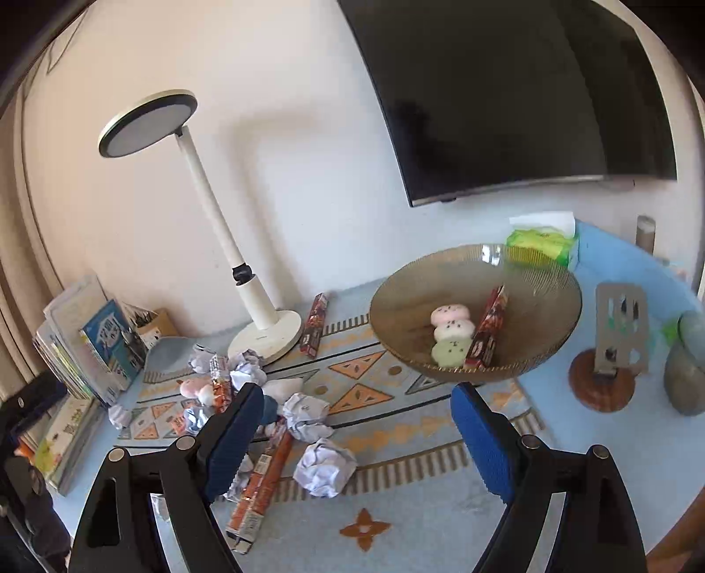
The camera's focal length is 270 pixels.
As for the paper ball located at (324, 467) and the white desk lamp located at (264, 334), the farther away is the white desk lamp.
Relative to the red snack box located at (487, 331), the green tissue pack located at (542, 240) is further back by 0.08 metres.
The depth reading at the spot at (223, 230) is 0.41 metres.
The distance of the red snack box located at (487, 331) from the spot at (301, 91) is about 0.48 metres.
